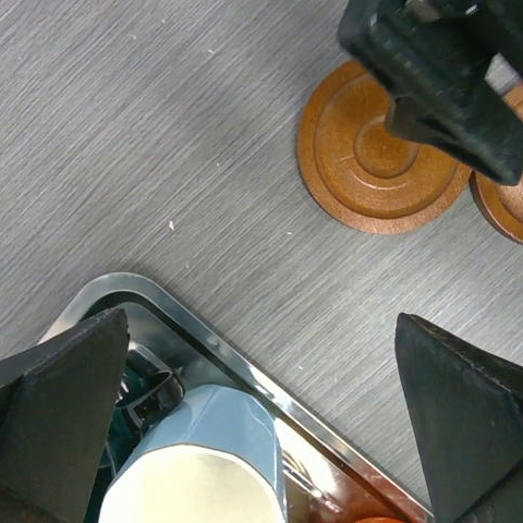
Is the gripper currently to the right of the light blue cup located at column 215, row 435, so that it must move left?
yes
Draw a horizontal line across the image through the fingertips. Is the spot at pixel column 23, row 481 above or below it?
below
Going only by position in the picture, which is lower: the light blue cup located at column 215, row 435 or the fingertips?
the light blue cup located at column 215, row 435
